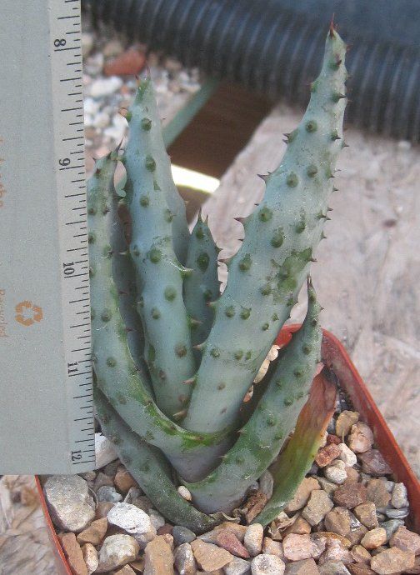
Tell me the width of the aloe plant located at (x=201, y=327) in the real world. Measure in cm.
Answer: 6.5cm
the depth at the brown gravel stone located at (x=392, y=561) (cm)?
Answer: 34.2cm
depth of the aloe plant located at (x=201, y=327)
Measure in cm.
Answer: 34.3cm
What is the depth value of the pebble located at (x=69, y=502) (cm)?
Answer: 34.7cm
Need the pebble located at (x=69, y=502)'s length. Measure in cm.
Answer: 1.8cm
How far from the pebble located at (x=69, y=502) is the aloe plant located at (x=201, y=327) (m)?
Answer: 0.066m
